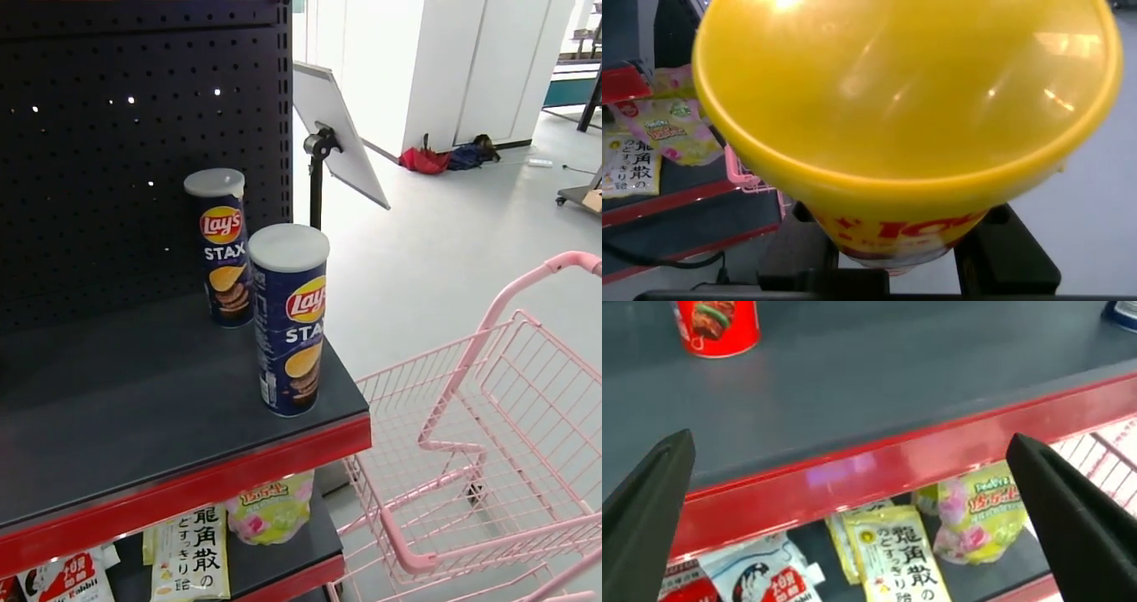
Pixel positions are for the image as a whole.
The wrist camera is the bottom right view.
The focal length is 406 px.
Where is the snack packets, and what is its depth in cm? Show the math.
Location: (897, 563)
Edge pixels: (859, 571), (932, 556)
Size in pixels = sqrt((932 - 859)^2 + (571 - 556)^2) = 75 px
Actual size: about 12.2 cm
Depth = focal length * actual size / size in pixels = 406 * 12.2 / 75 = 66.0 cm
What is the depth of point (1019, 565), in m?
0.664
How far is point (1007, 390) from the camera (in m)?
0.292
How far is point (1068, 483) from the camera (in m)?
0.106
